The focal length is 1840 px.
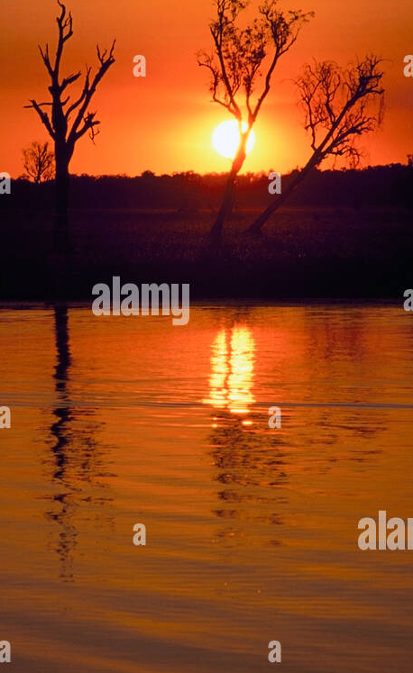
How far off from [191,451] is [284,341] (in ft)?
52.6

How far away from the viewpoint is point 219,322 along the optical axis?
40038 millimetres

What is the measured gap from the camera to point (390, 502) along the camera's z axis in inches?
573

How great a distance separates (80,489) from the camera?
50.7 feet

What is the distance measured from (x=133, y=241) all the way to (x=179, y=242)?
5.67 feet

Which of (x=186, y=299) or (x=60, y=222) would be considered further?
(x=60, y=222)

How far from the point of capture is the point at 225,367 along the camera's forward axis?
28.1 metres

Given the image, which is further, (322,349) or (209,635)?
(322,349)

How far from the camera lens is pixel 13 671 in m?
9.39

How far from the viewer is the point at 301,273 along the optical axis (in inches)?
2145

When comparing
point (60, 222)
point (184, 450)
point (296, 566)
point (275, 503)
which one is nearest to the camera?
point (296, 566)

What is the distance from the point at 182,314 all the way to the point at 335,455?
26151 millimetres

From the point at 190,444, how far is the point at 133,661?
9.13 meters

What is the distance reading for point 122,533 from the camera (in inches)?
520

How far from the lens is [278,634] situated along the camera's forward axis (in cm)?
1010

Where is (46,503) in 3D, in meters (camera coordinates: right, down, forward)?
(-1.28, 1.34, 14.68)

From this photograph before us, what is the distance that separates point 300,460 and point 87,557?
528 centimetres

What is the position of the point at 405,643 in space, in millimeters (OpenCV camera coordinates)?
(1071, 1657, 9945)

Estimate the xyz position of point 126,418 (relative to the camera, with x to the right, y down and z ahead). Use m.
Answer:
(-0.92, 0.95, 21.15)

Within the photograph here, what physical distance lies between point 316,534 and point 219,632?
3.03 meters

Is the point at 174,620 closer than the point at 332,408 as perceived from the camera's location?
Yes

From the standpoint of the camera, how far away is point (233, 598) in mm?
11007

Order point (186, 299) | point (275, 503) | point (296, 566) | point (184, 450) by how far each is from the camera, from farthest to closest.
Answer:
point (186, 299) → point (184, 450) → point (275, 503) → point (296, 566)
